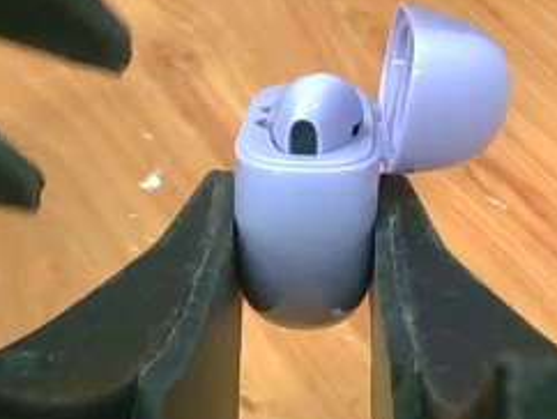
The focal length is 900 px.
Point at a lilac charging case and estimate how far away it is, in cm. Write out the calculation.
Location: (304, 206)
Opposite edges: (241, 279), (455, 20)
Apparent size = sqrt((455 - 241)**2 + (279 - 20)**2) = 336 px
True size ~ 4.6 cm
Distance = focal length * true size / apparent size = 900 * 4.6 / 336 = 12.3 cm
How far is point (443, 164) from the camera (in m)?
0.126
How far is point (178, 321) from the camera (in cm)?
8.8
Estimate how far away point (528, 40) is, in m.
0.498
